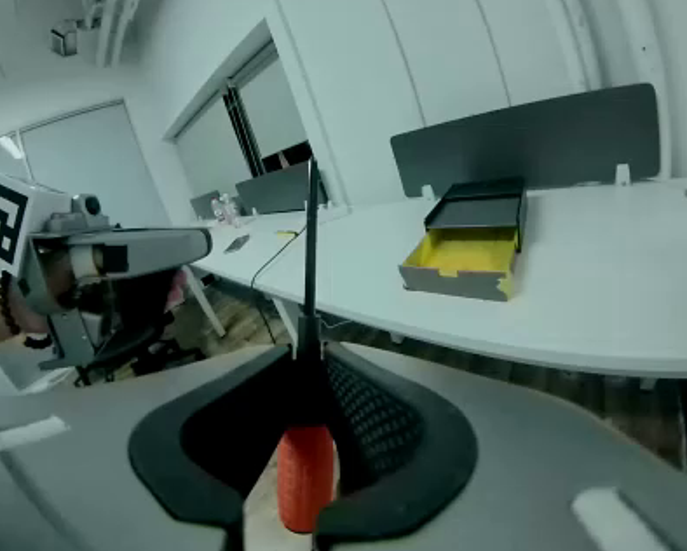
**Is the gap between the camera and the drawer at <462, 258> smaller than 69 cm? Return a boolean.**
True

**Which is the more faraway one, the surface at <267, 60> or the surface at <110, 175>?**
The surface at <110, 175>.

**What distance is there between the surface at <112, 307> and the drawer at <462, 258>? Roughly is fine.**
58 cm.

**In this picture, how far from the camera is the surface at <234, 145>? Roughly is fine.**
175 cm.

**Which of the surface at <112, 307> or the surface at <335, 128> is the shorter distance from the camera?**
The surface at <112, 307>.

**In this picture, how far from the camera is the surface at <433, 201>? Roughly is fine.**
88 cm.

